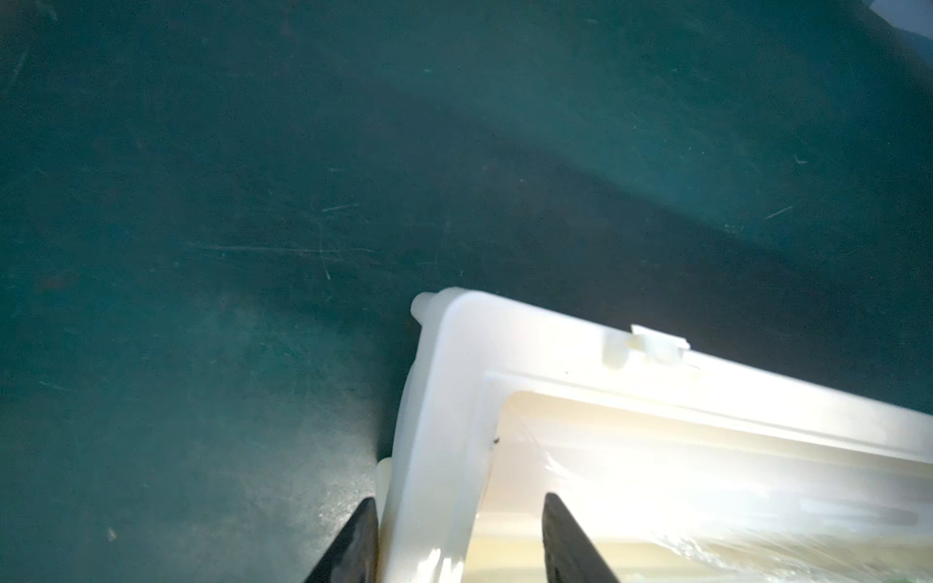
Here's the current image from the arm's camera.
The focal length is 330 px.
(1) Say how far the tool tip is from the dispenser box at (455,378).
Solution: Around 3.8 cm to the dispenser box at (455,378).
